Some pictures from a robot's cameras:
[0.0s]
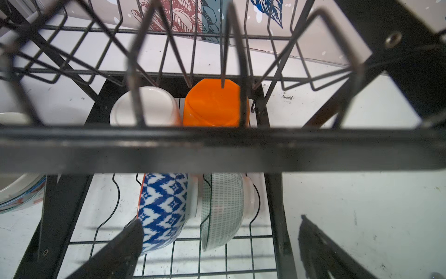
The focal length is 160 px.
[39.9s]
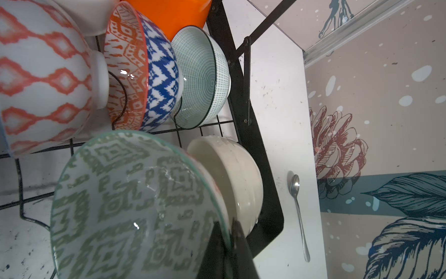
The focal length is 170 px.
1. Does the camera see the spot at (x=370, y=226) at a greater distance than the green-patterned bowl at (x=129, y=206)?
yes
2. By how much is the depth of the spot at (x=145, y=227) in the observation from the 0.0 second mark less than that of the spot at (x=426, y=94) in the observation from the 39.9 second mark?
20 cm
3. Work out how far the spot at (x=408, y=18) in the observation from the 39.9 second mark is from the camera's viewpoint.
40 cm
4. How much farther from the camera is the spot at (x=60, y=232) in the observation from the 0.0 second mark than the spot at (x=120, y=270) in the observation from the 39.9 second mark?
6 cm
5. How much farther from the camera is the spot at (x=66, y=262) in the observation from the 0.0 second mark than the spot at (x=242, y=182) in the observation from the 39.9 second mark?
7 cm
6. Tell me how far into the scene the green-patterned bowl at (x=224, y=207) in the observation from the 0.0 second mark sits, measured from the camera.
16 cm
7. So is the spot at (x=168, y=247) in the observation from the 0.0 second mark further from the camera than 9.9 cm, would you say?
yes
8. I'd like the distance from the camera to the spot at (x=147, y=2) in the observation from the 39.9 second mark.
19 cm
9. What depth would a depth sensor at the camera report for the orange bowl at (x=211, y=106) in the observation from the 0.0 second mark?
22 cm
